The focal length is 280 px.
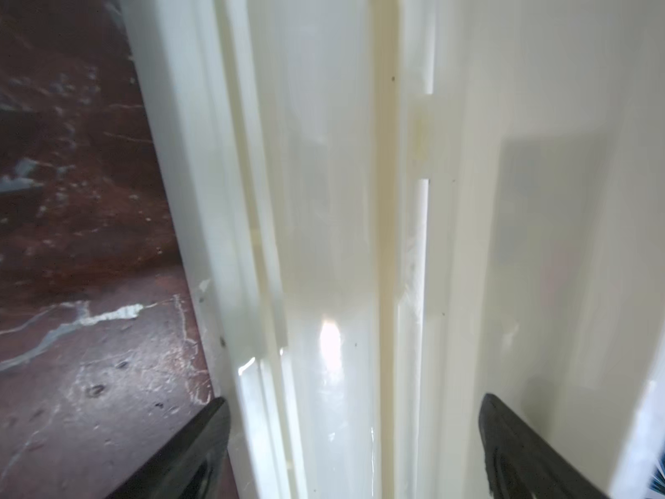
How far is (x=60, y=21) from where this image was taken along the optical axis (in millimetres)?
102

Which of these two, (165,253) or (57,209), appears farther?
(165,253)

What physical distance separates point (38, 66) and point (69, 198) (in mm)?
41

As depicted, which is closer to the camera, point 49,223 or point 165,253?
point 49,223

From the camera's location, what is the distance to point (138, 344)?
135 mm

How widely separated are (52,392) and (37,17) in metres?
0.128

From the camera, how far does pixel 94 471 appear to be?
13.6 centimetres

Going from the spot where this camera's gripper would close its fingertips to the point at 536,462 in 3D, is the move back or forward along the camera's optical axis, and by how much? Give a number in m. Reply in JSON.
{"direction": "back", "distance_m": 0.032}

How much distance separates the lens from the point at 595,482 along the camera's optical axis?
19.3 cm

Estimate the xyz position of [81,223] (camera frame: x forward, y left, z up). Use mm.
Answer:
(116, 96, 9)

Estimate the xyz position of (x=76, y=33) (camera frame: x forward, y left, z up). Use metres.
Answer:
(0.104, 0.089, 0.071)

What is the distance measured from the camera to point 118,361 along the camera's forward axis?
132 millimetres

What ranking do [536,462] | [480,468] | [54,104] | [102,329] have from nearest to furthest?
[536,462] < [54,104] < [102,329] < [480,468]

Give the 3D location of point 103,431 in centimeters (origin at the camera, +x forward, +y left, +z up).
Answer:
(13.5, 10.3, -7.7)

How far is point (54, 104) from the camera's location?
0.105m

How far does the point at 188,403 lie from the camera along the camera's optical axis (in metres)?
0.155

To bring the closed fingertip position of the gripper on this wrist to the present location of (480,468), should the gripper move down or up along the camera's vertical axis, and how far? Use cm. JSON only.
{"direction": "down", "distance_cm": 10.5}

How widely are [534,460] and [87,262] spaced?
0.161 metres

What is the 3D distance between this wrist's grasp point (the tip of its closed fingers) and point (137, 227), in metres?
0.112

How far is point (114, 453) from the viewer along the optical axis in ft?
0.456

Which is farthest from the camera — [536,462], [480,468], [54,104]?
[480,468]

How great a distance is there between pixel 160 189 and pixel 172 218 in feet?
0.041

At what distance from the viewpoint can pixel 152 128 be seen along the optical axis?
4.79 inches

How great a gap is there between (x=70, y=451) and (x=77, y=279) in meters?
0.072

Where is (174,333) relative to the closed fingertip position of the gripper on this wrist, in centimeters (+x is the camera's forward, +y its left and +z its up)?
(4.9, 8.4, 1.2)

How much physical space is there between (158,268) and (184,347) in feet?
0.135

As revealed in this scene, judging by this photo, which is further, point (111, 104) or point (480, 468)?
point (480, 468)
